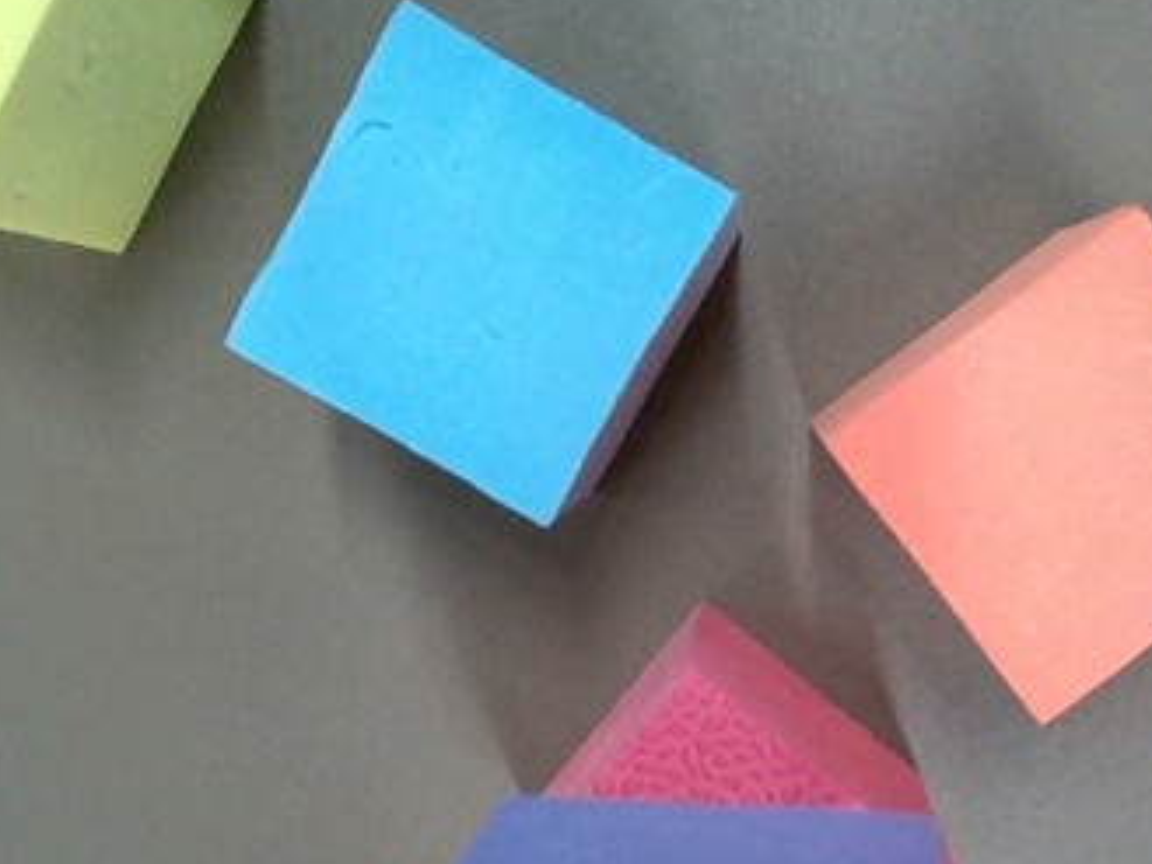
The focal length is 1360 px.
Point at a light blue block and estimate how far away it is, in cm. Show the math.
Location: (495, 260)
Opposite edges: (389, 435), (577, 103)
Apparent size = √((577 − 389)² + (435 − 103)²) = 382 px
True size ≈ 6.0 cm
Depth = focal length × true size ÷ apparent size = 1360 × 6.0 ÷ 382 = 21.4 cm
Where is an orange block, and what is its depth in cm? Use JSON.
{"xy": [1080, 452], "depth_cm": 21.7}
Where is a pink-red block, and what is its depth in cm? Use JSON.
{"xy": [723, 722], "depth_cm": 22.3}
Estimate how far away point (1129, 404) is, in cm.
21.6
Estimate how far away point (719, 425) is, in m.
0.28
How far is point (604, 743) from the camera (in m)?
0.26
